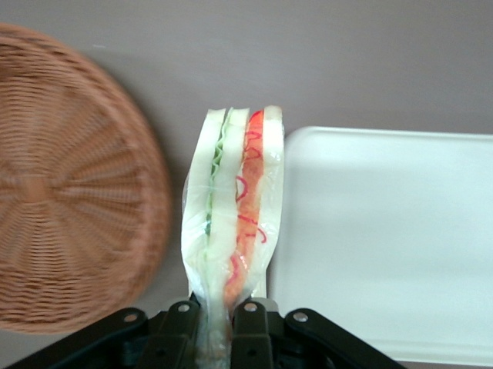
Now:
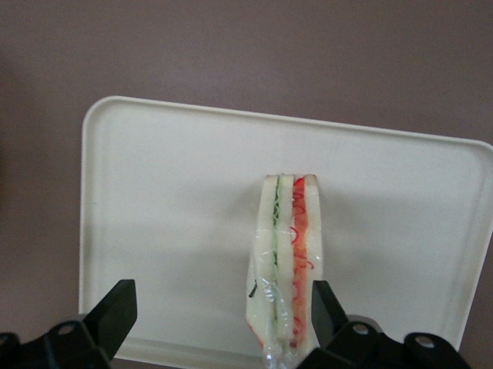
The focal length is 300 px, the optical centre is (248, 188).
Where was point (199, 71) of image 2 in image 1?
[384, 98]
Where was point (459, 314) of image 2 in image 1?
out of view
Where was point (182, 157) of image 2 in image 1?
[367, 175]
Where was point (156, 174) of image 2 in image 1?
[342, 192]
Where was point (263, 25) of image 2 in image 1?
[446, 52]
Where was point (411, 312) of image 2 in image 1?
out of view
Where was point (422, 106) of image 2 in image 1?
out of view
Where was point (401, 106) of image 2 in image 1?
out of view
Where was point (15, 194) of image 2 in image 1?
hidden
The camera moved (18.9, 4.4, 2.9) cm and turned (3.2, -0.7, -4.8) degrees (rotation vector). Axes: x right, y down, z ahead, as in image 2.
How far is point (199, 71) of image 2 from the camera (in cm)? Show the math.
In image 1: (384, 98)
Lens distortion: small
With the camera's turn undone = (384, 98) rotated by (-3.2, 0.7, 4.8) degrees = (393, 127)
Shift in x = 393 - 199 = 194 px
Pixels from centre = 393 - 248 = 145 px
Depth = (focal length × move right - pixels from centre × move ahead) / shift = (300 × 18.9 - 145 × 2.9) / 194 = (5670 - 420.5) / 194 = 5249.5 / 194 = 27.1 cm
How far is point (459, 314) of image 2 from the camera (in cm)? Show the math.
In image 1: out of view, so can't triangulate
Depth by eye ≈ 28.8 cm
